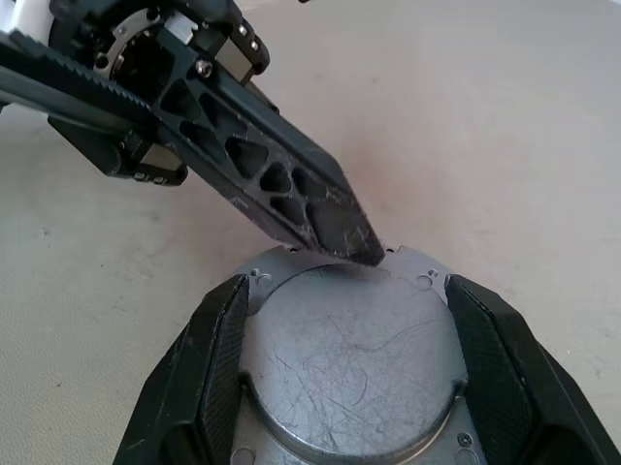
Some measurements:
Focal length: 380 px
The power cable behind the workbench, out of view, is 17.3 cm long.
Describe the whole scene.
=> A scratched, silver-grey metal part with a large rounded raised area sits between two black fingers at the bottom of the view. Another black robot gripper reaches in from the upper left, with its tip over the far edge of the part. The surface behind them is pale and mostly bare, with a few small specks and marks.
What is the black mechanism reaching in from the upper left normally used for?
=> It is a robot gripper, normally used for grasping and moving objects.
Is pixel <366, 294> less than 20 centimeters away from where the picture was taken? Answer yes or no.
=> Yes
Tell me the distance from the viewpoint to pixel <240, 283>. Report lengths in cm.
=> Approximately 9.8 centimeters
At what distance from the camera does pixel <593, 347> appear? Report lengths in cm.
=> Approximately 11.7 centimeters
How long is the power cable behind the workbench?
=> The power cable is 17.3 cm long.
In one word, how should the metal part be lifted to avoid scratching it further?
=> Gently
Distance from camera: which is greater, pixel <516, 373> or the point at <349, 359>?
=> The point at <349, 359>
